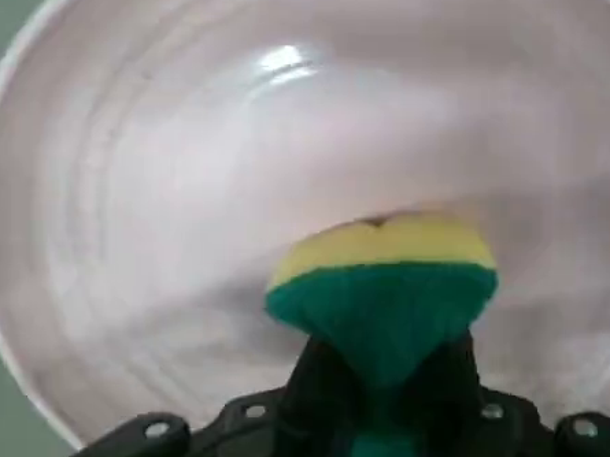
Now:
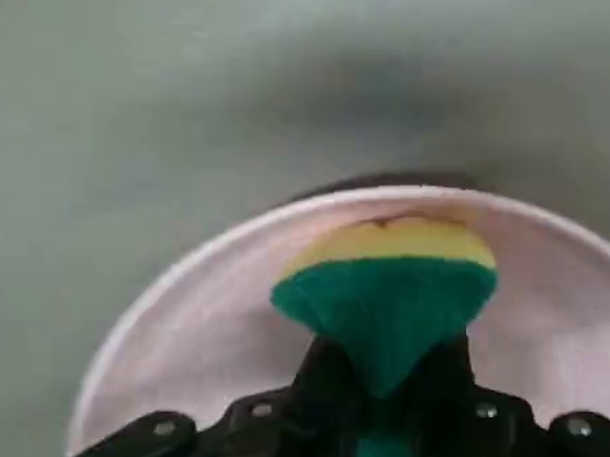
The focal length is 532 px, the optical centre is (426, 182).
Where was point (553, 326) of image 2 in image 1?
[535, 119]
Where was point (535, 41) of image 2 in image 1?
out of view
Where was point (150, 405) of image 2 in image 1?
[58, 171]
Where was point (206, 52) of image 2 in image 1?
out of view
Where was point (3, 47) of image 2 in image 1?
out of view
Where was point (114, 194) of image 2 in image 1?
out of view
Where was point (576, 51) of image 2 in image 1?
out of view
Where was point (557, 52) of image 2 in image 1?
out of view
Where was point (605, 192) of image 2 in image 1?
out of view
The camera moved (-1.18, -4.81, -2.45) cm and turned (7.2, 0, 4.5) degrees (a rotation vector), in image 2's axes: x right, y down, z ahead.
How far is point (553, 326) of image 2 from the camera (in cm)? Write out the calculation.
In image 1: (535, 119)
Lens distortion: small
With the camera's turn undone = (535, 119) rotated by (-7.2, 0, -4.5) degrees = (532, 178)
Parallax in y = 178 - 326 = -148 px
Pixels from centre = 178 - 182 = -4 px
Depth = (focal length * move down - pixels from centre * move ahead) / parallax = (532 * (-4.81) - (-4) * (-2.45)) / (-148) = (-2558.92 - 9.8) / (-148) = -2568.72 / (-148) = 17.4 cm
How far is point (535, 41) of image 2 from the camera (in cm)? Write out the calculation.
In image 1: out of view, so can't triangulate
Estimated depth ~ 15.7 cm
